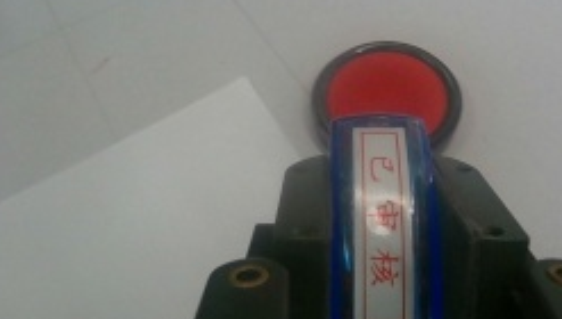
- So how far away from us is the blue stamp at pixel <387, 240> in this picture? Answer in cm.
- Approx. 9 cm.
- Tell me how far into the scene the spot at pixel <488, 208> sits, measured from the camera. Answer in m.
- Approx. 0.08 m.
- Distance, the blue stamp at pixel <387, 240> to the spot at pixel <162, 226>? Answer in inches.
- Approx. 6 in.
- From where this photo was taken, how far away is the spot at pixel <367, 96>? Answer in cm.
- Approx. 23 cm.
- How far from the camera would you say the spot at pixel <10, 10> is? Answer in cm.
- Approx. 31 cm.
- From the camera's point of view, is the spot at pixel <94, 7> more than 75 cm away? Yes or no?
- No.
